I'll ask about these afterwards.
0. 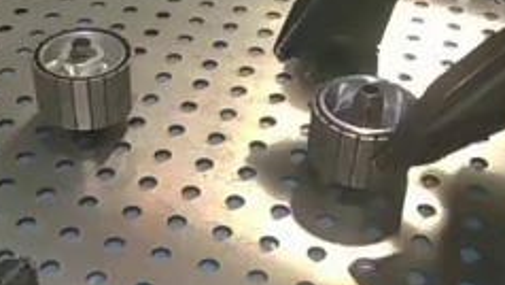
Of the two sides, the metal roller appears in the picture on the left.
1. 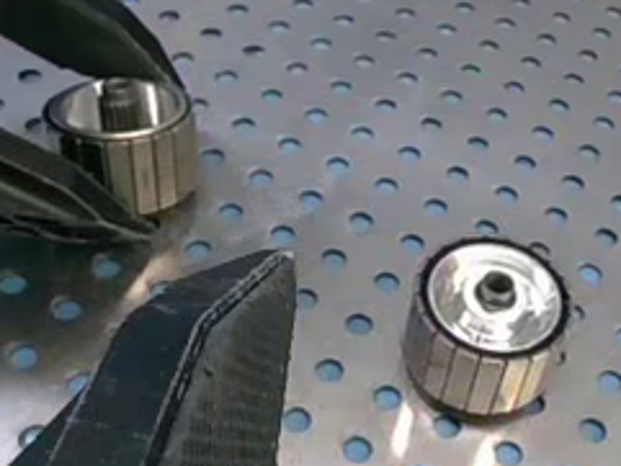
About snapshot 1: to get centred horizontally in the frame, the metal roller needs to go left.
